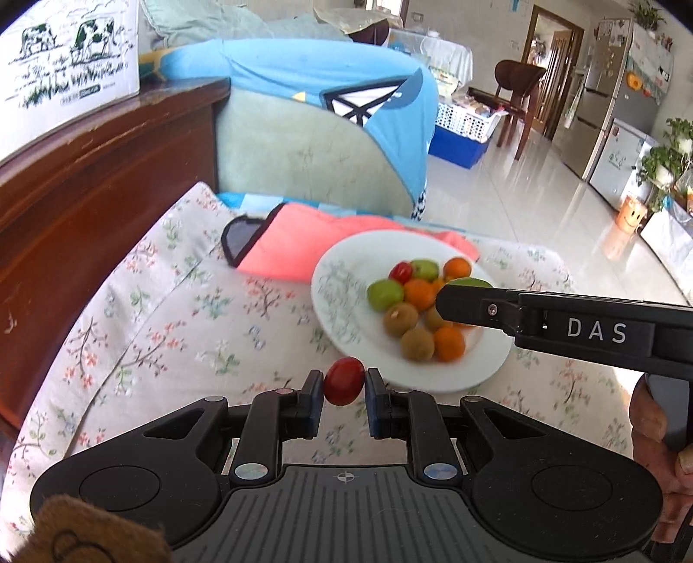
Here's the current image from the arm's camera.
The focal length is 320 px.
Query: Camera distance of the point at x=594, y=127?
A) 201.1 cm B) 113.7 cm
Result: A)
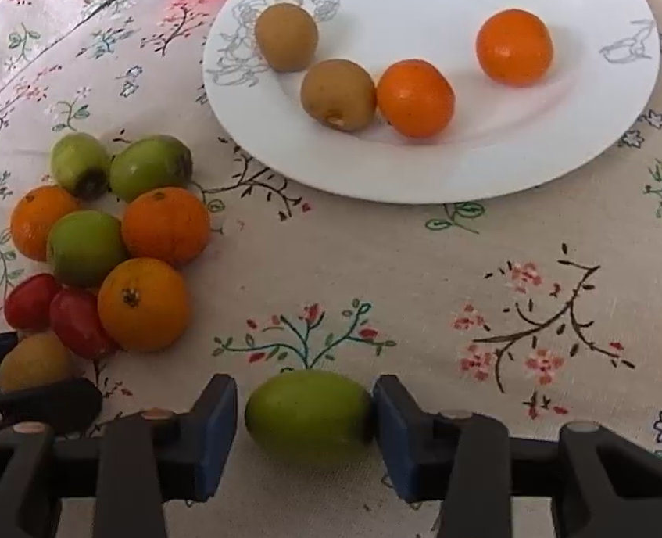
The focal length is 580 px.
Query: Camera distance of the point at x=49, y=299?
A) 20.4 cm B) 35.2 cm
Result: A)
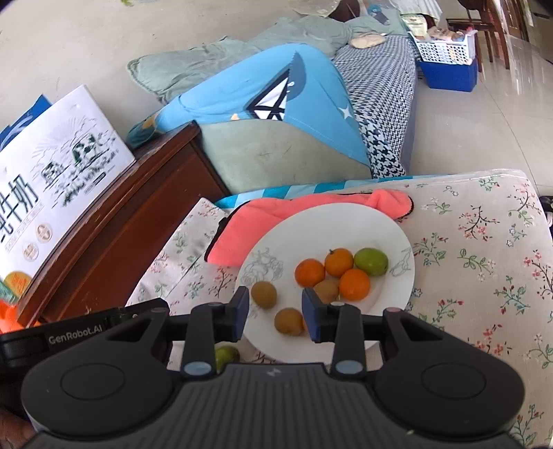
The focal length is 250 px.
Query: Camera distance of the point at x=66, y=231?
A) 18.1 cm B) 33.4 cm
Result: B)
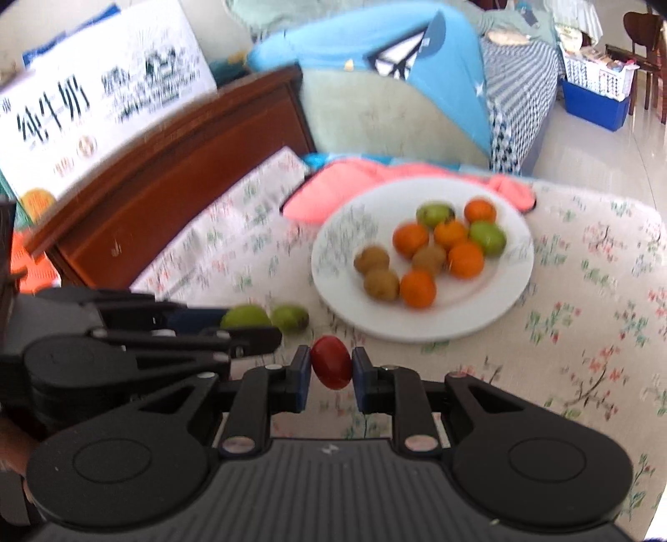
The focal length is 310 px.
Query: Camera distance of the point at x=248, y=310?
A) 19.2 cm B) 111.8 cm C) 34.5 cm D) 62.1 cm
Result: A)
